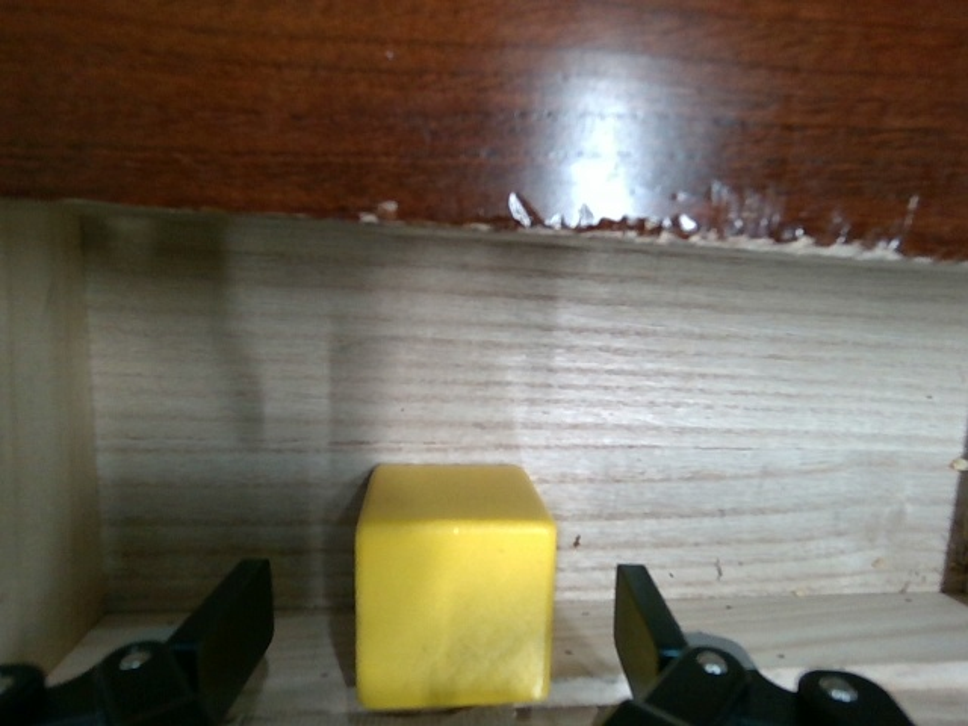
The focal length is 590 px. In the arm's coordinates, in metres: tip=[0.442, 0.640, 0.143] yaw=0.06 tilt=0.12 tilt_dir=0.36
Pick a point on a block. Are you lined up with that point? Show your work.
Block: at (456, 581)
Spot straight below the gripper: (449, 578)
Gap right in the picture ~ 0.000 m
Gap up in the picture ~ 0.008 m
Picture right, in the arm's axes = (cos(yaw), sin(yaw)) = (cos(0.06), sin(0.06)) = (0.998, 0.060)
Picture up, in the arm's axes = (-sin(yaw), cos(yaw)) = (-0.060, 0.998)
Move = gap right * picture right + gap up * picture up = 0.000 * (0.998, 0.060) + 0.008 * (-0.060, 0.998) = (0.000, 0.008) m
Goal = tip + move = (0.442, 0.640) + (0.000, 0.008) = (0.442, 0.648) m
Length of the move = sqrt(0.000**2 + 0.008**2) = 0.008 m
Lined up (within 0.02 m)? 0.008 < 0.02, so yes
